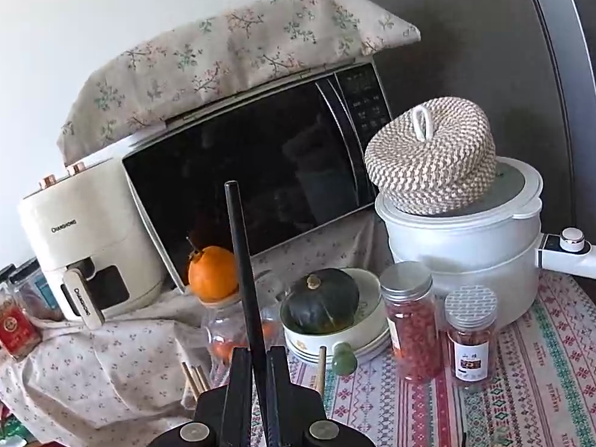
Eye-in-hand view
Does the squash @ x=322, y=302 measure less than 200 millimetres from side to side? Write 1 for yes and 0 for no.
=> 1
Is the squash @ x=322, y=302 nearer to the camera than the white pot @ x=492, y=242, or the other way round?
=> The white pot.
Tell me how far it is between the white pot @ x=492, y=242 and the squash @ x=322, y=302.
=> 229 millimetres.
